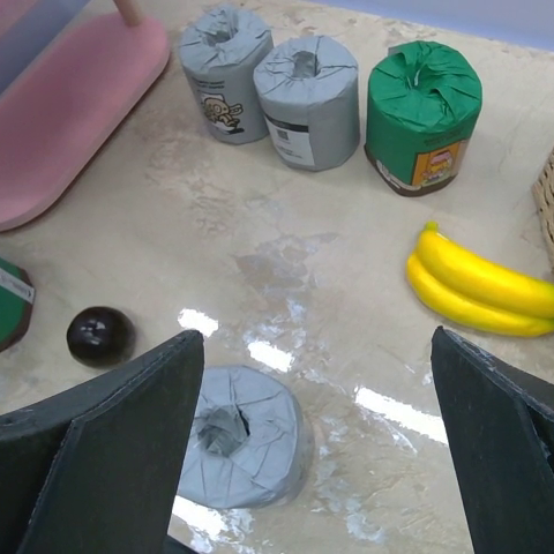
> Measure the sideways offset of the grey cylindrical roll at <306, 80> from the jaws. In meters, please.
0.013 m to the left
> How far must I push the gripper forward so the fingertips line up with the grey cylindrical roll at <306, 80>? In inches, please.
About 14.7 in
